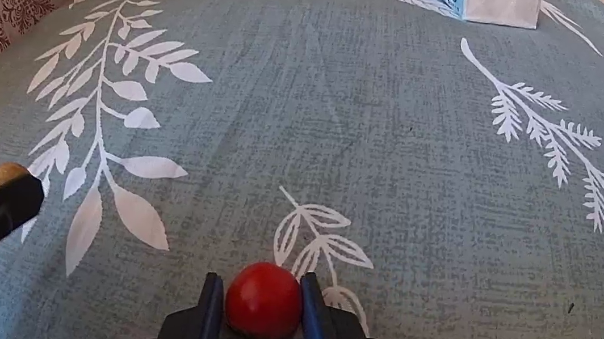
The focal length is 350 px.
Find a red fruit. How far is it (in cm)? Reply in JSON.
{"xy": [263, 305], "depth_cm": 10.8}
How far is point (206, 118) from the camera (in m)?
0.20
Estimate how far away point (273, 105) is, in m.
0.20
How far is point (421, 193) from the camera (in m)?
0.15
